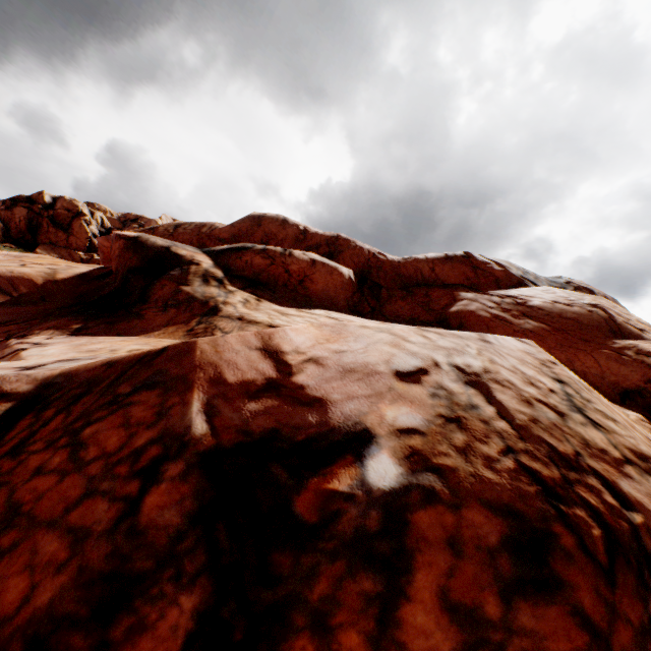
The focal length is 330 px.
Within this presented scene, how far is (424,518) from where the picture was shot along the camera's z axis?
8.75ft

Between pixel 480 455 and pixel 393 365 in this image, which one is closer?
pixel 480 455

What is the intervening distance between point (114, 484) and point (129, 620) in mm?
1001

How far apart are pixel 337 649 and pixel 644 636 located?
2.43 metres

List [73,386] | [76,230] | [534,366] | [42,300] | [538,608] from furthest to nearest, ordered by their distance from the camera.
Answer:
[76,230] > [42,300] > [534,366] > [73,386] > [538,608]

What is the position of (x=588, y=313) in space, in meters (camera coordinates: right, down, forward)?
(11.32, -0.50, 14.01)

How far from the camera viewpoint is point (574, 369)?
1186cm

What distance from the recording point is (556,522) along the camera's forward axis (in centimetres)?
269

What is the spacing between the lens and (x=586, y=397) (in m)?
5.20

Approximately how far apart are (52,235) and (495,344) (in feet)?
247

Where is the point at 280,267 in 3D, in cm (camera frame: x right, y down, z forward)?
(-207, -267, 1486)

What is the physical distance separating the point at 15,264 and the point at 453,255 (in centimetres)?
2135

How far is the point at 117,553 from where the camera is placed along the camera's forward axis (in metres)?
2.53

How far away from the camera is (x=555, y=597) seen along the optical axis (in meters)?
2.49

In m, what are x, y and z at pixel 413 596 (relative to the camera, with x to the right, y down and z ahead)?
(0.71, 2.17, 2.61)

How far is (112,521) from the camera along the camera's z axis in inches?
105

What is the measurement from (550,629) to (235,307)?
33.4ft

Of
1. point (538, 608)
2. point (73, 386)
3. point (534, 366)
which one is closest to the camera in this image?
point (538, 608)

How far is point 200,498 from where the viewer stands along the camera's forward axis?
9.28 ft

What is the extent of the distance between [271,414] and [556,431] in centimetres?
344

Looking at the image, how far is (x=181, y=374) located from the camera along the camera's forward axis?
377cm

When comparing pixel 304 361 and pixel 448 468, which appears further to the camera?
pixel 304 361

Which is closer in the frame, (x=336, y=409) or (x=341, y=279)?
(x=336, y=409)
